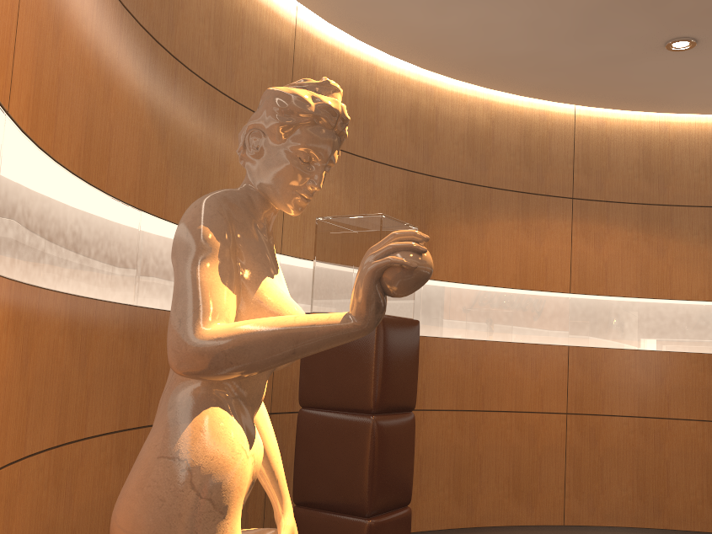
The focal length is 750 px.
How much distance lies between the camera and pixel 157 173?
10.8 ft

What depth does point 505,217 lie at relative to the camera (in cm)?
566

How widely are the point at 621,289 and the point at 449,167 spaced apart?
169cm

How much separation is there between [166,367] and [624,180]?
406 cm

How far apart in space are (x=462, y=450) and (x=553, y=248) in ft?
5.58

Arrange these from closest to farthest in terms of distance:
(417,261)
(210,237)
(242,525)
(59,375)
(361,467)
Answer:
(417,261)
(210,237)
(59,375)
(361,467)
(242,525)

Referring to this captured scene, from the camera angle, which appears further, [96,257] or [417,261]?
[96,257]

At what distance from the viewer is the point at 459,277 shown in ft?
17.8

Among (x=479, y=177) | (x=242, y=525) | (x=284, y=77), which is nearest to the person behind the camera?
(x=242, y=525)

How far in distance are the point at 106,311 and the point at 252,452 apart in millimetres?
1780

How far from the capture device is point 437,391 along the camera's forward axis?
5271mm

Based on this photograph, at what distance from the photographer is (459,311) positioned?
5422 mm

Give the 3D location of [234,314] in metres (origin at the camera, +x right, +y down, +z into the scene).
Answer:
(-0.21, 0.08, 1.27)

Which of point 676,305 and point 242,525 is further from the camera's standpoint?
point 676,305

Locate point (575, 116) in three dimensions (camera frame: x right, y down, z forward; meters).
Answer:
(1.74, -1.19, 5.92)

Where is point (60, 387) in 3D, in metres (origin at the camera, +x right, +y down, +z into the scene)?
(-0.99, 0.40, 2.51)

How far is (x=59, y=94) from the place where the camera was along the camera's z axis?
236 cm

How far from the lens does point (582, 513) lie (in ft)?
18.3

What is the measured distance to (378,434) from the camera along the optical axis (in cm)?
358

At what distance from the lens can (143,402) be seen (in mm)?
3221

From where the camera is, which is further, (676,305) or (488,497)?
(676,305)

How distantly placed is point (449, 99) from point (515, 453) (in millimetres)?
2658

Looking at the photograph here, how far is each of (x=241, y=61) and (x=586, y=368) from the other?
347 centimetres
